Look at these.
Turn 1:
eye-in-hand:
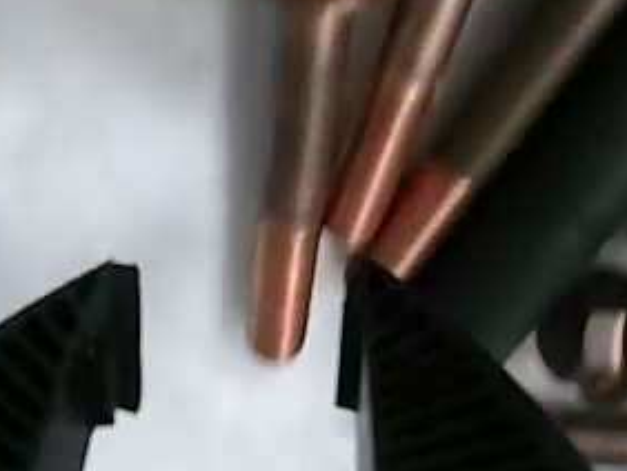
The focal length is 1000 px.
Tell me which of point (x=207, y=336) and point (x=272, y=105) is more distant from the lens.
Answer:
Point (x=207, y=336)
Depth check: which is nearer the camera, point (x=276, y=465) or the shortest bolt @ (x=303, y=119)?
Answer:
The shortest bolt @ (x=303, y=119)
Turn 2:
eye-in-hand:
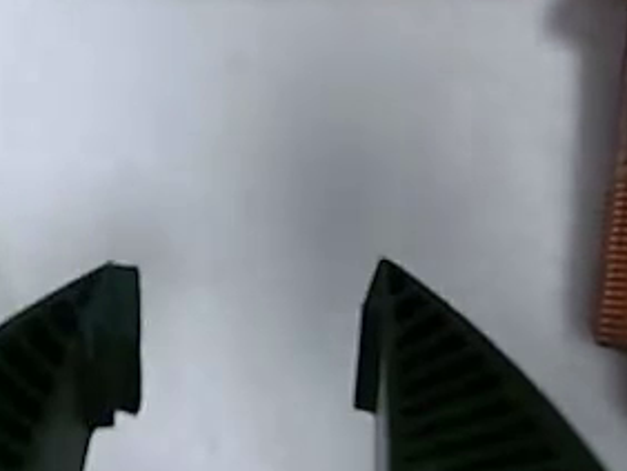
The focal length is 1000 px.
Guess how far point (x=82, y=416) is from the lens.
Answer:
11.6 centimeters
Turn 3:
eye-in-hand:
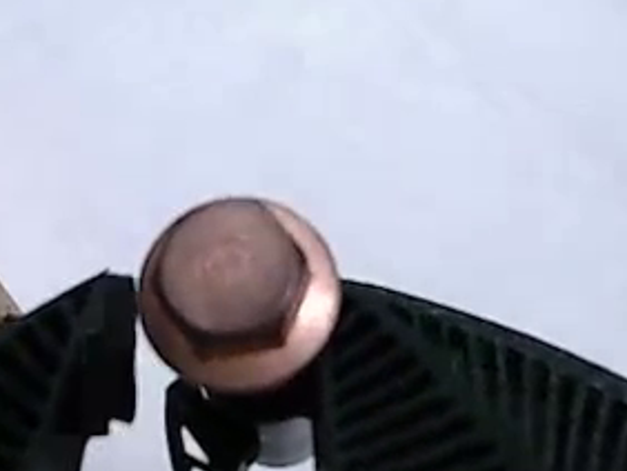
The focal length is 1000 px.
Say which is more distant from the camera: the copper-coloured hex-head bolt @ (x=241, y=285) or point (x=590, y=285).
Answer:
Point (x=590, y=285)
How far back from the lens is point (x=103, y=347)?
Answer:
11.7 centimeters
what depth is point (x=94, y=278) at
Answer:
12.7 centimeters
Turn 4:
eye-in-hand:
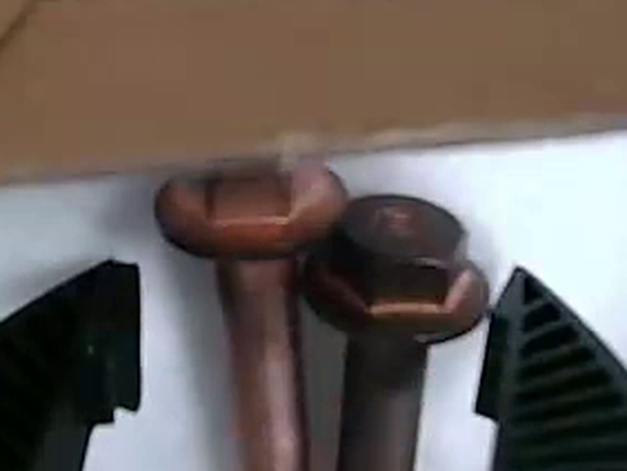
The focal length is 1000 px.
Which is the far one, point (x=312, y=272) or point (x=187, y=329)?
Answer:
Point (x=187, y=329)
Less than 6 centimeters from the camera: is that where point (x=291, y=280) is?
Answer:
Nope
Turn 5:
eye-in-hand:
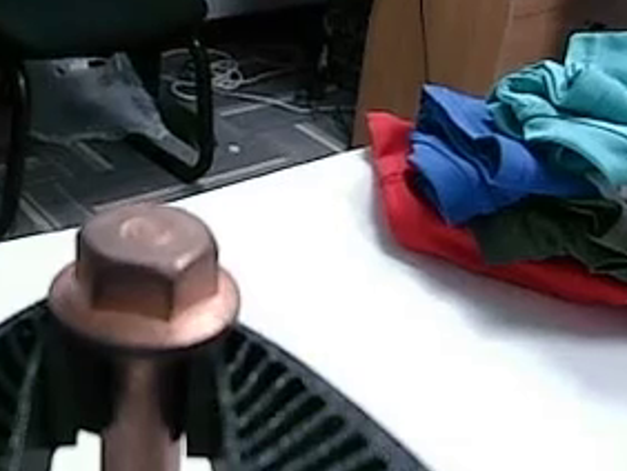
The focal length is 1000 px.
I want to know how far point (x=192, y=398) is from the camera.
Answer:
11.7 centimeters
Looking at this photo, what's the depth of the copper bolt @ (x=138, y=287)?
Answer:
11.1 centimeters
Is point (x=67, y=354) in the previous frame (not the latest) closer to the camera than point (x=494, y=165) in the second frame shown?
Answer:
Yep
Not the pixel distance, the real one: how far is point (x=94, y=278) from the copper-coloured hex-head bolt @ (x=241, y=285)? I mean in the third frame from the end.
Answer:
1.9 centimeters
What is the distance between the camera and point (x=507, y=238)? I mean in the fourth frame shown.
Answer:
13.7 centimeters
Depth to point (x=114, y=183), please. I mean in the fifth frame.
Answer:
200.4 centimeters
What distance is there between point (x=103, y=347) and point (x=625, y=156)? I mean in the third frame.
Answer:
20.7 centimeters
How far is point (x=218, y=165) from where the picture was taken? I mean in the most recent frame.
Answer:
212.8 centimeters
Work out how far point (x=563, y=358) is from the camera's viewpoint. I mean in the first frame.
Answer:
15.9 centimeters
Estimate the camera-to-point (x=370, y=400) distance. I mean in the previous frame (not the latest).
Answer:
12.3 centimeters
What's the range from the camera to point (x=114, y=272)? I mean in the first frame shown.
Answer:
12.8 centimeters
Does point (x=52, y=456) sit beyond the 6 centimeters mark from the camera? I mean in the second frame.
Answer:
Yep
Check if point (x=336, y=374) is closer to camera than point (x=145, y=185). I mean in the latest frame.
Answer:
Yep
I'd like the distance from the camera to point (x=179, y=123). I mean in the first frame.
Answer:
14.8 centimeters
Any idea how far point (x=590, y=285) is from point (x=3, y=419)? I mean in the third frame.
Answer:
19.8 centimeters
